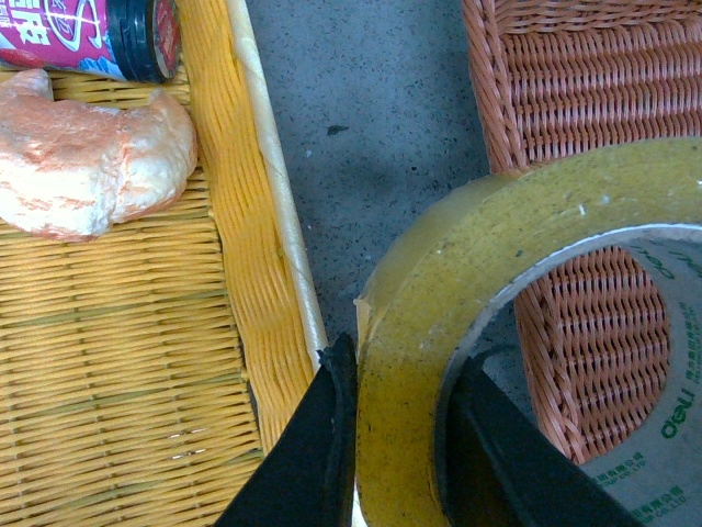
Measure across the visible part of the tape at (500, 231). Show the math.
Real size ≈ 7.6 cm
Edges: (356, 452), (650, 141)
Size in the image = √((650 − 356)² + (452 − 141)²) = 428 px
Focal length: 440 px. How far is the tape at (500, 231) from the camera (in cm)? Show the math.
Depth = focal length × real size ÷ size in the image = 440 × 7.6 ÷ 428 = 7.8 cm
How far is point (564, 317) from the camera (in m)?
0.254
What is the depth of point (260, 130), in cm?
18.6
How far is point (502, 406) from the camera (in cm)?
7.5
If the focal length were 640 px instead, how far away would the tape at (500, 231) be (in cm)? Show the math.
Depth = focal length × real size ÷ size in the image = 640 × 7.6 ÷ 428 = 11.4 cm
